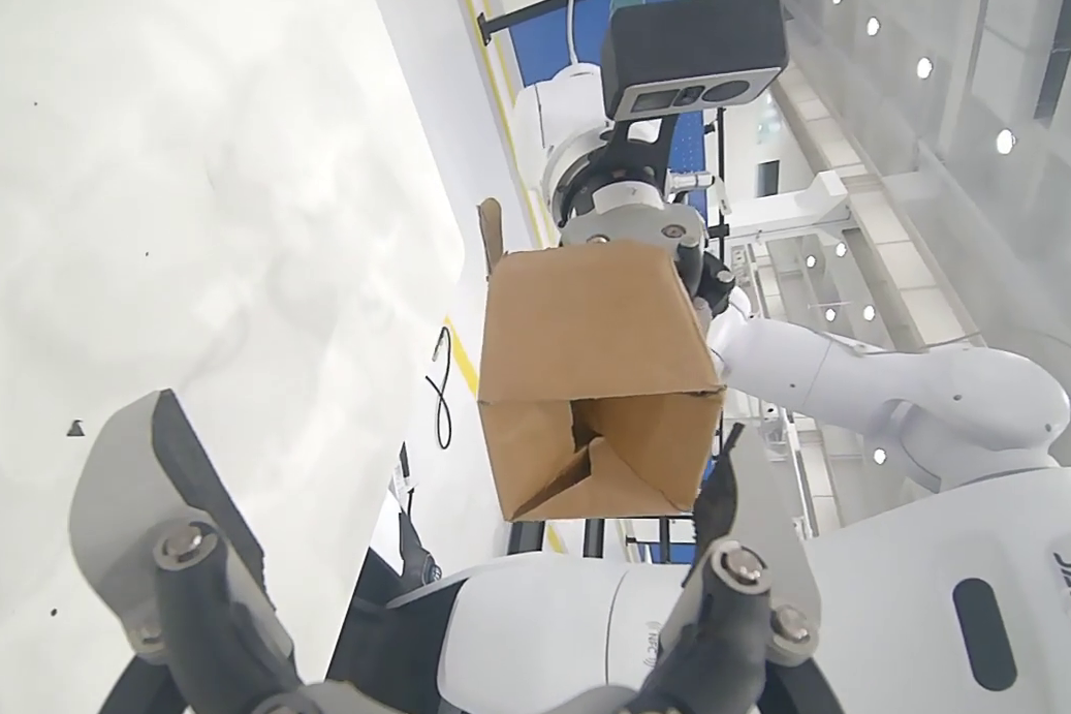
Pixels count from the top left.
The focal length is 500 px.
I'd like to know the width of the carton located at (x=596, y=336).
Approximately 3.1 inches.
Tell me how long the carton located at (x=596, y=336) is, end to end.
Approximately 4.9 inches.
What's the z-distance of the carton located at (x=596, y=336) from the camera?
Approximately 7.2 inches.
